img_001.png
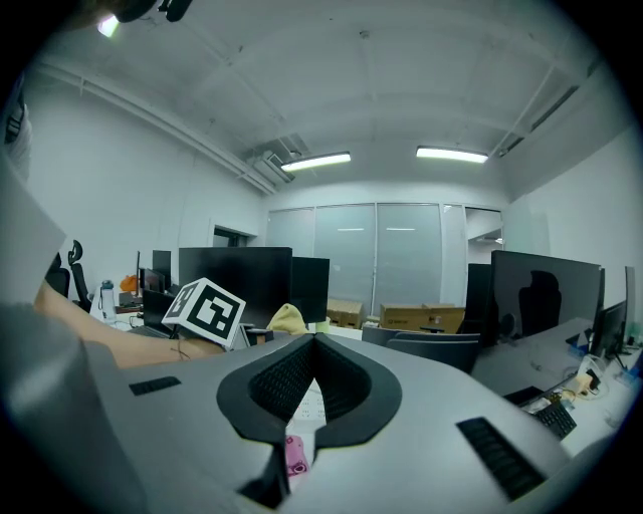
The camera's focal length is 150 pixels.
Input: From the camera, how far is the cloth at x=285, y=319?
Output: approx. 1.0 feet
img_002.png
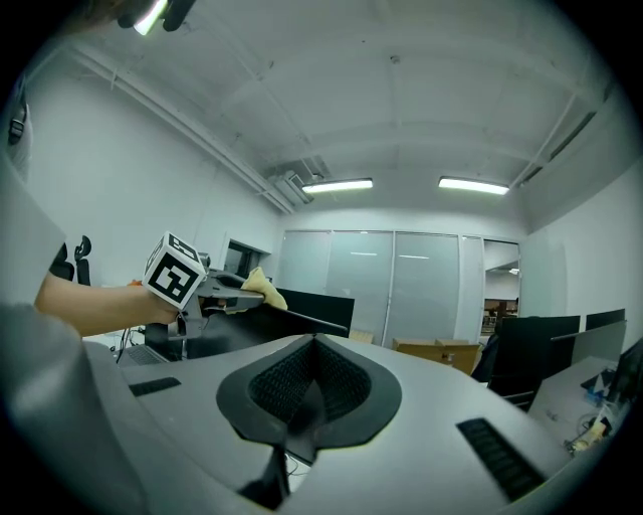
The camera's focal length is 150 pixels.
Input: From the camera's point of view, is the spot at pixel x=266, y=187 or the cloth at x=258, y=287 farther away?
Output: the spot at pixel x=266, y=187
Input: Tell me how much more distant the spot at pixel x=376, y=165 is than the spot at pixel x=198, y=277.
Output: approx. 8.1 feet
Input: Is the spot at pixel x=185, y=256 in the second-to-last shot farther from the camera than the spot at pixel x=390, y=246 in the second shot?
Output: no
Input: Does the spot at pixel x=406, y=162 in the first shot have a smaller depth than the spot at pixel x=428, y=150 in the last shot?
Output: no
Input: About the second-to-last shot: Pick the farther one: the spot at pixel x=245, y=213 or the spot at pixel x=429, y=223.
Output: the spot at pixel x=245, y=213
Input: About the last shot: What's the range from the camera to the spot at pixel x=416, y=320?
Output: approx. 7.1 feet
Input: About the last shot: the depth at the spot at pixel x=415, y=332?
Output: approx. 7.0 feet
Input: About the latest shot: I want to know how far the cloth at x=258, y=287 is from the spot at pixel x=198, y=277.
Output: approx. 0.4 feet
